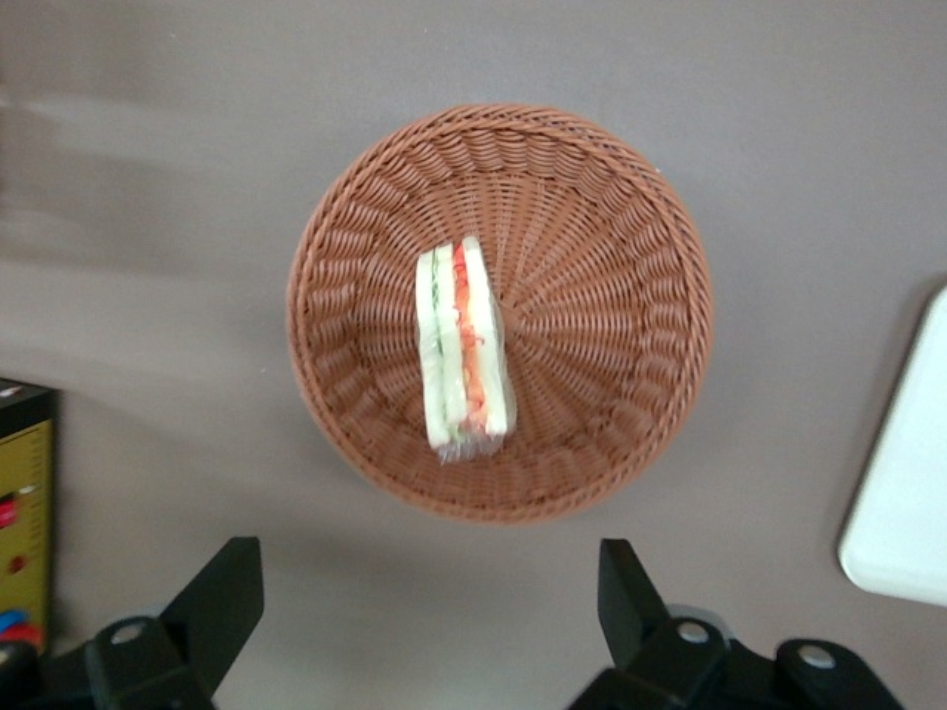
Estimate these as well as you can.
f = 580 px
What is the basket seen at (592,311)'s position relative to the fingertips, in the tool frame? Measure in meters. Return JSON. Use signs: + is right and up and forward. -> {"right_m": 0.099, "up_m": 0.046, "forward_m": 0.276}
